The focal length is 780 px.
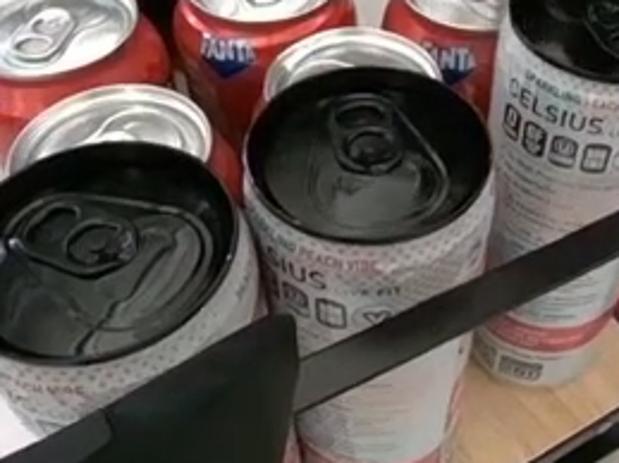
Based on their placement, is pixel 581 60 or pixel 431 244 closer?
pixel 431 244

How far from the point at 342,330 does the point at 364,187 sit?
33 mm

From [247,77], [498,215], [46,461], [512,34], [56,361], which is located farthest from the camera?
[247,77]

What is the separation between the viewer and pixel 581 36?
0.191 m

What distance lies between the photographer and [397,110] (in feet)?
0.574

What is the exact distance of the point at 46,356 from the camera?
0.142 m

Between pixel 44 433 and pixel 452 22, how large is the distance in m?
0.168

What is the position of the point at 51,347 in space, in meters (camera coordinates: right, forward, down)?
(-0.044, 0.144, 0.020)

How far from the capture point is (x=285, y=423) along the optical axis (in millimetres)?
102

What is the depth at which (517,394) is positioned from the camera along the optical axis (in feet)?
0.966

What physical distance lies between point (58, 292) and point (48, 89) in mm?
114

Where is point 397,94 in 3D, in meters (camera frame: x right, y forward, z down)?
(0.021, 0.178, -0.032)

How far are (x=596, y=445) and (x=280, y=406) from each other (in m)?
0.253

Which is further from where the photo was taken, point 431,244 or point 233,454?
point 431,244

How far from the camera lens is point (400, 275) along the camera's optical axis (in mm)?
159

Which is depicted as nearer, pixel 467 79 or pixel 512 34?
pixel 512 34

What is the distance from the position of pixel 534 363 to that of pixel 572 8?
0.446ft

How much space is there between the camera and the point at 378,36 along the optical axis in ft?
0.793

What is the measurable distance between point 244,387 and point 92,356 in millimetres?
62

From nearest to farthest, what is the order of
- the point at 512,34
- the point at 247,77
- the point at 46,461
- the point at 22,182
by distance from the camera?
the point at 46,461 < the point at 22,182 < the point at 512,34 < the point at 247,77

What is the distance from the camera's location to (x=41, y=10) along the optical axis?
0.266m

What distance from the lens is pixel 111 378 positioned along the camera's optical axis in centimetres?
14.3

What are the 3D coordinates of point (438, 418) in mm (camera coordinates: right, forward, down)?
(38, 222, 54)
